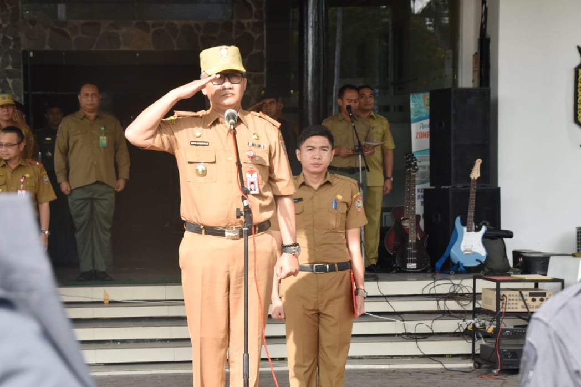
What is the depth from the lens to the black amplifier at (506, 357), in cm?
658.6
